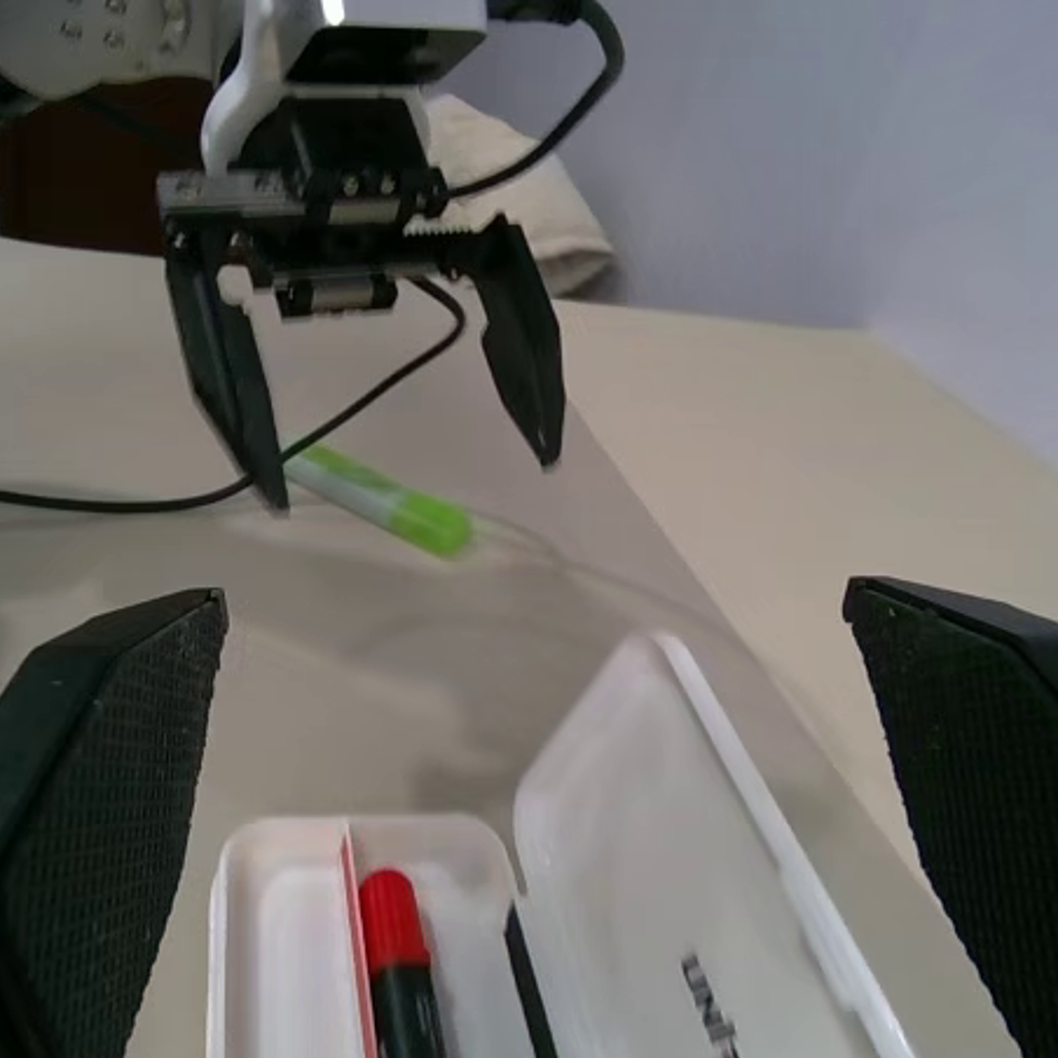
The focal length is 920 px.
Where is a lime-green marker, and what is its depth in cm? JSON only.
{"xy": [382, 499], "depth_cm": 45.7}
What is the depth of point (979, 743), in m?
0.077
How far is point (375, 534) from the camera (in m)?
0.452
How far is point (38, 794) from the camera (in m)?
0.061
